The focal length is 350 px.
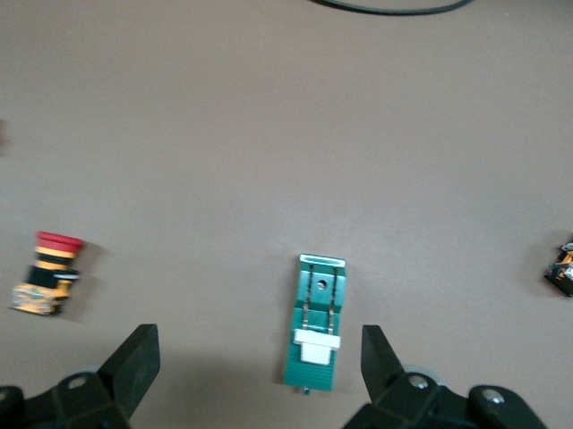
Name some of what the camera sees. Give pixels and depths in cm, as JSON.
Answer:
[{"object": "switch", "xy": [315, 331], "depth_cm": 30.8}]

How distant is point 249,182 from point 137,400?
10.41 inches

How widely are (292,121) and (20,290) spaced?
12.35 inches

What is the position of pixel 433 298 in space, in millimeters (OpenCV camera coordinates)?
(146, 81, 349)

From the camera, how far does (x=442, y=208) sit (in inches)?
14.58

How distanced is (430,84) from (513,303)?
25.7 cm

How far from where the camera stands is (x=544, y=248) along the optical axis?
36.3cm

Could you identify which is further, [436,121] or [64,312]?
[436,121]

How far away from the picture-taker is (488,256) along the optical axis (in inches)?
14.17

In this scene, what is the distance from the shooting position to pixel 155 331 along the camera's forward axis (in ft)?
0.48

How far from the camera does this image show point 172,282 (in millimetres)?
346

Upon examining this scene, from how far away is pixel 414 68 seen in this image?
40.8 centimetres

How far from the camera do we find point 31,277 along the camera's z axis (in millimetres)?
318

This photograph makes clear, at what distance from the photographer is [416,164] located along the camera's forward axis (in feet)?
1.25

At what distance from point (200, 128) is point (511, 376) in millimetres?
406

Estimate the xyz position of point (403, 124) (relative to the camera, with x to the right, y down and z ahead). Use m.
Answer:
(0.129, -0.106, 0.391)

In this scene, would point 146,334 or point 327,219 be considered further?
point 327,219

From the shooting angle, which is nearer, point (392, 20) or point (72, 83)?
point (72, 83)
